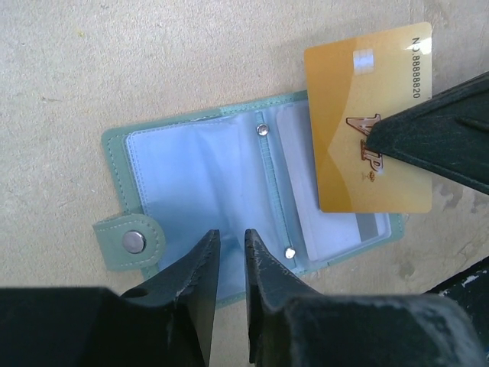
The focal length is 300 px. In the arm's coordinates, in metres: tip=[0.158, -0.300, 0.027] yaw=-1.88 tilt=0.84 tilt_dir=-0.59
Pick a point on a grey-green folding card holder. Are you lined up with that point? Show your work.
Grey-green folding card holder: at (230, 170)
Going straight down, the gripper lands at: (227, 232)
Gap right in the picture ≈ 0.001 m
Gap up in the picture ≈ 0.033 m
Picture right, in the arm's axes = (cos(yaw), sin(yaw)) = (cos(-1.88), sin(-1.88)) = (-0.304, -0.953)
Picture up, in the arm's axes = (-sin(yaw), cos(yaw)) = (0.953, -0.304)
Move = gap right × picture right + gap up × picture up = 0.001 × (-0.304, -0.953) + 0.033 × (0.953, -0.304) = (0.031, -0.011) m
Goal = tip + move = (0.158, -0.300) + (0.031, -0.011) = (0.189, -0.311) m
Distance to move = √(0.031² + (-0.011)²) = 0.033 m
Lined up (within 0.02 m)? 0.033 ≥ 0.02, so no
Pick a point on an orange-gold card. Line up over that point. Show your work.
Orange-gold card: at (364, 78)
Going straight down, the gripper lands at: (227, 232)
Gap right in the picture ≈ 0.055 m
Gap up in the picture ≈ 0.074 m
Picture right, in the arm's axes = (cos(yaw), sin(yaw)) = (cos(-1.88), sin(-1.88)) = (-0.304, -0.953)
Picture up, in the arm's axes = (-sin(yaw), cos(yaw)) = (0.953, -0.304)
Move = gap right × picture right + gap up × picture up = 0.055 × (-0.304, -0.953) + 0.074 × (0.953, -0.304) = (0.054, -0.075) m
Goal = tip + move = (0.158, -0.300) + (0.054, -0.075) = (0.212, -0.375) m
Distance to move = √(0.054² + (-0.075)²) = 0.092 m
Lined up to begin with (within 0.02 m)? 0.092 ≥ 0.02, so no
